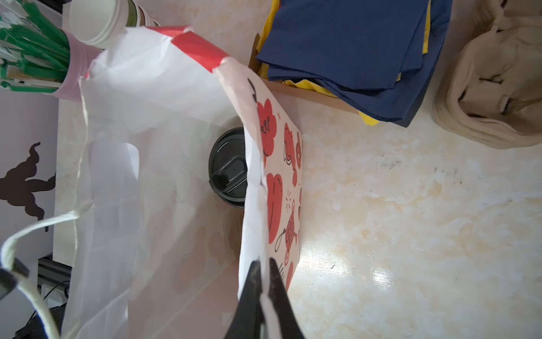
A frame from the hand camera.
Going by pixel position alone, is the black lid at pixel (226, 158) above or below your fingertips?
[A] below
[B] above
[B]
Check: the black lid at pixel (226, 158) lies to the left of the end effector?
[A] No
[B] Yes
[B]
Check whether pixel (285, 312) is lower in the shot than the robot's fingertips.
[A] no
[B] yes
[B]
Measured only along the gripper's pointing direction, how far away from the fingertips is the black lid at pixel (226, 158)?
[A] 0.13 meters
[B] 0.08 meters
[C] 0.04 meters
[A]
